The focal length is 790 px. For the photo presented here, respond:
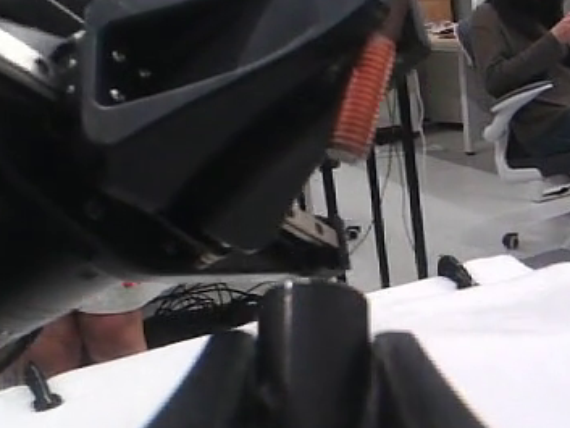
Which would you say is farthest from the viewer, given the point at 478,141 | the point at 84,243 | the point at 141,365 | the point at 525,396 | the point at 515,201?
the point at 478,141

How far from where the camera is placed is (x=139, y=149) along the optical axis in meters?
0.176

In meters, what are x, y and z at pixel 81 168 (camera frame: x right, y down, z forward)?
(-0.046, -0.010, 0.180)

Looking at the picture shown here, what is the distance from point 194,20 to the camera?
7.55 inches

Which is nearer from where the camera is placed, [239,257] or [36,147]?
[36,147]

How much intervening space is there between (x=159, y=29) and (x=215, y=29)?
1.4 cm

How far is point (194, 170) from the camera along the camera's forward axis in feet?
0.610

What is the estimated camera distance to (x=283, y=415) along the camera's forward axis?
0.343 ft

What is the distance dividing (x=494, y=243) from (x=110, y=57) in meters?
3.156

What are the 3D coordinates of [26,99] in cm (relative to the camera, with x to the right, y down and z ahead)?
(-6.0, -2.7, 18.7)

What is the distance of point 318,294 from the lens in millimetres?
112

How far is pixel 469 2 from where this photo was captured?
4.904m

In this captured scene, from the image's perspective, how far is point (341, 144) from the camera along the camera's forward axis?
16.3cm

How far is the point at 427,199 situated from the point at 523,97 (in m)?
1.208

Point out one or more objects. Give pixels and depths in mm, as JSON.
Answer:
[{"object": "black sleeve", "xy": [310, 419], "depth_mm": 103}]

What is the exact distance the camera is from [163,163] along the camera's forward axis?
0.181 meters

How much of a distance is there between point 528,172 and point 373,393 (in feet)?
10.013

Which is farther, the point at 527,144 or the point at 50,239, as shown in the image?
the point at 527,144
